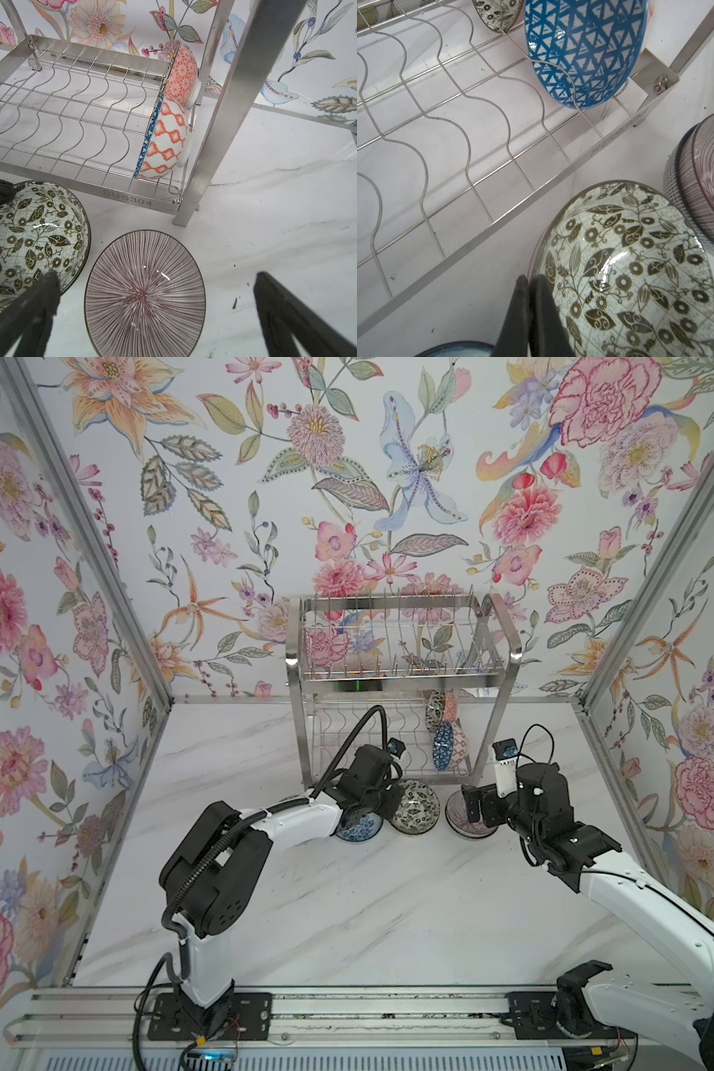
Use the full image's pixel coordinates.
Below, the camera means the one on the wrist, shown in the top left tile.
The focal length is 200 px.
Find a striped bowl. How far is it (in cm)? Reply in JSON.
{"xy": [144, 296], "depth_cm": 22.6}
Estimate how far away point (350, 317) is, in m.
0.250
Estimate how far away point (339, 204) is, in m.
0.334
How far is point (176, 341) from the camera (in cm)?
18.7
